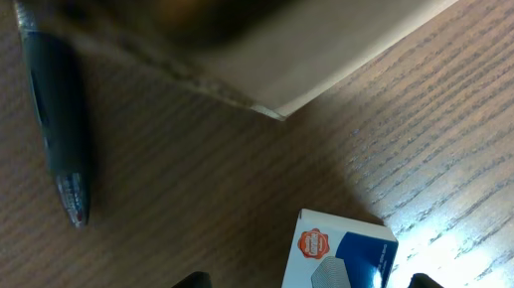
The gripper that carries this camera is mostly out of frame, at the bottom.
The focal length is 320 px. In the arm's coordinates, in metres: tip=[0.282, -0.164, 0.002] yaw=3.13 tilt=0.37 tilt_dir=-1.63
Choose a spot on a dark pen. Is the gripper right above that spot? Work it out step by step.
Dark pen: at (55, 112)
Spot straight below the gripper: (303, 286)
Gap right in the image ~ -0.074 m
Gap up in the image ~ 0.050 m
Image right, in the arm's axes = (cos(yaw), sin(yaw)) = (cos(3.13), sin(3.13)) = (-1.000, 0.012)
Image up, in the arm's axes = (-sin(yaw), cos(yaw)) = (-0.012, -1.000)
Move = gap right * image right + gap up * image up = -0.074 * (-1.000, 0.012) + 0.050 * (-0.012, -1.000) = (0.073, -0.051) m
New position = tip + move = (0.282, -0.164) + (0.073, -0.051) = (0.355, -0.215) m
Distance to move = sqrt(0.073**2 + (-0.051)**2) = 0.089 m
Lined up (within 0.02 m)? 0.089 >= 0.02, so no
